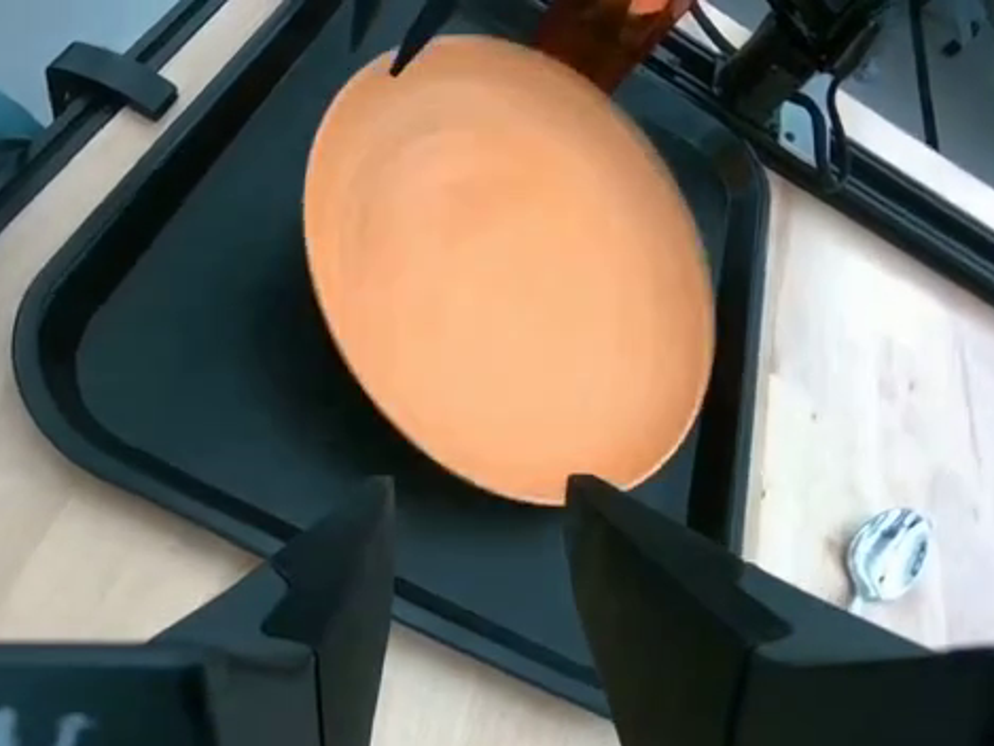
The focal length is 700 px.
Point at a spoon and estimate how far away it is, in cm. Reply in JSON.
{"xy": [889, 543], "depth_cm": 40.3}
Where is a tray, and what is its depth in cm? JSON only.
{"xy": [191, 393], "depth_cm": 30.9}
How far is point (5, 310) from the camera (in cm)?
29.5
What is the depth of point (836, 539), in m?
0.410
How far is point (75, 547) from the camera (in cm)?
26.7
